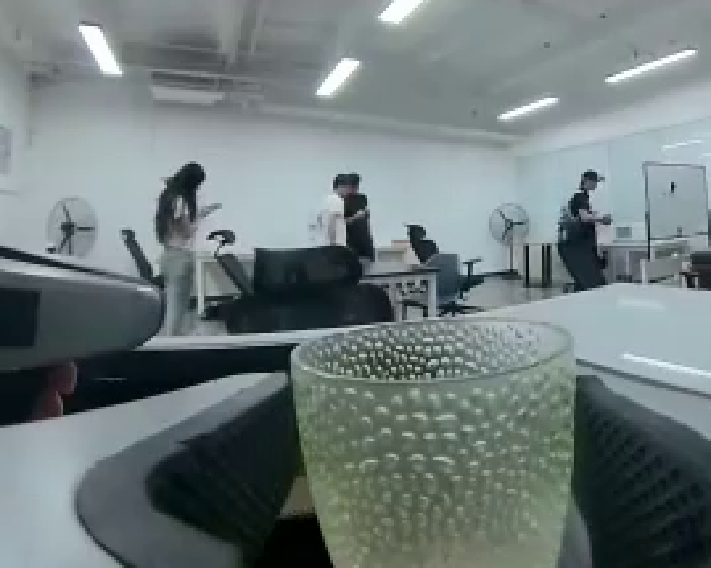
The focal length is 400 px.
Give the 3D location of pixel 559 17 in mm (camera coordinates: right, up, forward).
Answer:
(2658, 3473, 4032)

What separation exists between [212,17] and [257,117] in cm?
198.0

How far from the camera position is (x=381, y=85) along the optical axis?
6.09m

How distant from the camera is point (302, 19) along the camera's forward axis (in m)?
4.49

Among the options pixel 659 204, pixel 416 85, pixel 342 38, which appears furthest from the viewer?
pixel 416 85

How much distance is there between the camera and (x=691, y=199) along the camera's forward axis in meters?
4.04

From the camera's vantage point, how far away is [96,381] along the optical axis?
0.31 meters

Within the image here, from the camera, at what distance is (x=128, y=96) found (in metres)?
5.60

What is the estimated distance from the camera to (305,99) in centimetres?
595.7

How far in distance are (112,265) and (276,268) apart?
5820 millimetres

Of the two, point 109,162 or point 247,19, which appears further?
point 109,162

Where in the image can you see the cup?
(434,490)

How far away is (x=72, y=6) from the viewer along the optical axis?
365.9 centimetres

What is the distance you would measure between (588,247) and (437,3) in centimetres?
361.7

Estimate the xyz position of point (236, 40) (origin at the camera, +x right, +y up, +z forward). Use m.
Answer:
(-1.626, 2.970, 4.428)

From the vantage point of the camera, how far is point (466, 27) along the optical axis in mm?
4581

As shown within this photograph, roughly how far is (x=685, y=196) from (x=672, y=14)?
2.57 m
